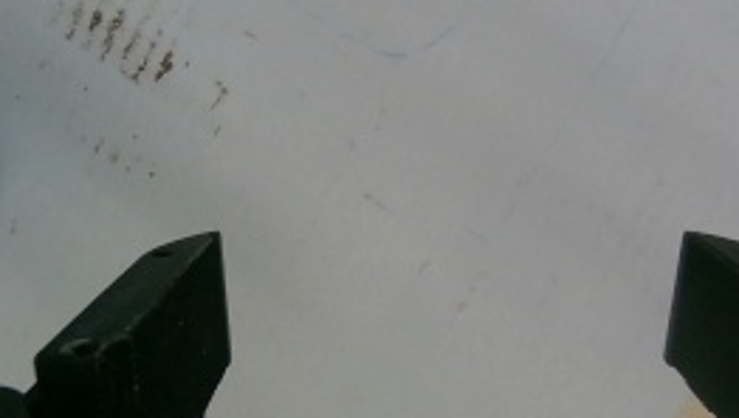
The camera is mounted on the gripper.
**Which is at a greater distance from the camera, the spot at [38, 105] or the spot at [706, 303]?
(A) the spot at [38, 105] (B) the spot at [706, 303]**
A

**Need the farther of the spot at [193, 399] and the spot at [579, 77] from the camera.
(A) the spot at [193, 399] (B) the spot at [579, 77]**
B

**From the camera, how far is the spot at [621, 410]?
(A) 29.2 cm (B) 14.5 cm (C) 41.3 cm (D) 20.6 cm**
A

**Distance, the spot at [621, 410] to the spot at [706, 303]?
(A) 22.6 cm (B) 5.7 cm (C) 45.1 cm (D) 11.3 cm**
A

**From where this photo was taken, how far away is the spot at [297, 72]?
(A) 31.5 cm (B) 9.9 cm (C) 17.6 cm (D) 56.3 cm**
A

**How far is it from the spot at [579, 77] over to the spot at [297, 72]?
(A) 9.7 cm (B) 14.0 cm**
B

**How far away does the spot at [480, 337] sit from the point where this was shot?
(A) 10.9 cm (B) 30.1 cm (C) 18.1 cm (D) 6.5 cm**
B

